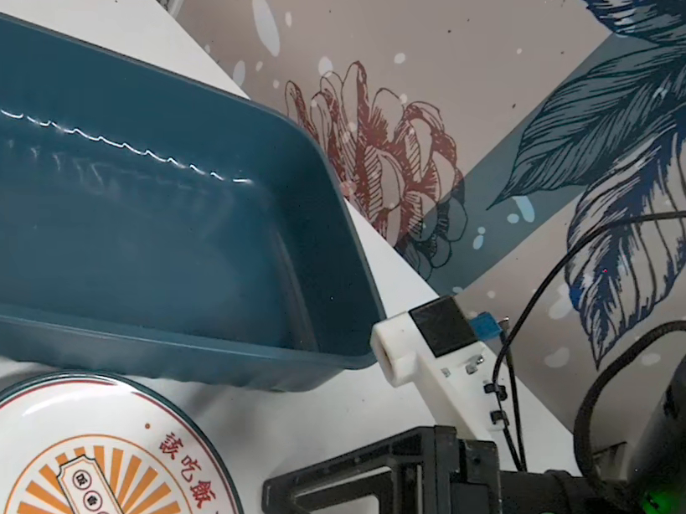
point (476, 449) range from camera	10.8 inches
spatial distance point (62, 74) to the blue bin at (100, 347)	9.2 inches
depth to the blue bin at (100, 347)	11.8 inches
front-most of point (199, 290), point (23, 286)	point (23, 286)
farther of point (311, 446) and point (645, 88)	point (645, 88)
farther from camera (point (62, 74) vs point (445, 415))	point (62, 74)
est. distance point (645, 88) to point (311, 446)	15.8 inches
